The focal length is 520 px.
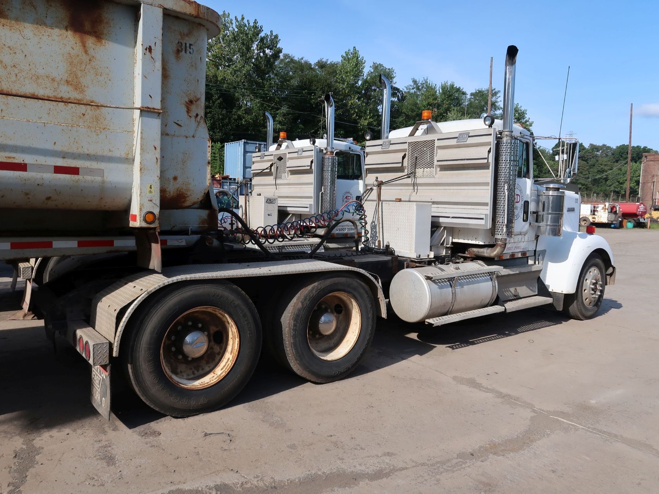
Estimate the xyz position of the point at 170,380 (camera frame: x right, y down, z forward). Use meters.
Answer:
(-1.24, 1.04, 4.01)

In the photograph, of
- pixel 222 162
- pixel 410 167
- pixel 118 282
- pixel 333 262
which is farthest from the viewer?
pixel 222 162

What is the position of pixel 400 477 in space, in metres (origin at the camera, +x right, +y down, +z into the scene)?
(0.46, 1.50, 3.39)

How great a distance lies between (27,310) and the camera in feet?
19.0

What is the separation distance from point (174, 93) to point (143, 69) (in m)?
0.32

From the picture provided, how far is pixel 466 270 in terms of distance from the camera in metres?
6.56

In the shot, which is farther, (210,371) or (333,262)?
(333,262)

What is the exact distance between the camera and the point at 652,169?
59296 millimetres

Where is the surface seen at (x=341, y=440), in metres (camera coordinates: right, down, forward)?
(0.09, 1.44, 3.88)

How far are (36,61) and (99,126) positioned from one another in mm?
545

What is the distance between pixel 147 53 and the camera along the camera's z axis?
3726 millimetres

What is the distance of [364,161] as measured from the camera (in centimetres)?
991

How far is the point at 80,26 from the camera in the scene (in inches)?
140

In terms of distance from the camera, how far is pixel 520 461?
12.2 feet

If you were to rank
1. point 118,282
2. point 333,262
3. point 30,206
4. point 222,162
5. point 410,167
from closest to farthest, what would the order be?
point 30,206, point 118,282, point 333,262, point 410,167, point 222,162

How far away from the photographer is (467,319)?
7600 millimetres

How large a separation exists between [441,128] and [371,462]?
17.6 ft

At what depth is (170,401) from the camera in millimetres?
3992

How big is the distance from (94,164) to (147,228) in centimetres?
57

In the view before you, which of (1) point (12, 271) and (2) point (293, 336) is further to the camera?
(1) point (12, 271)

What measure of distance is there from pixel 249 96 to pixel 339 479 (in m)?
30.3

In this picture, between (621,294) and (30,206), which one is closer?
(30,206)

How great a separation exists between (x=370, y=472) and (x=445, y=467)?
53cm
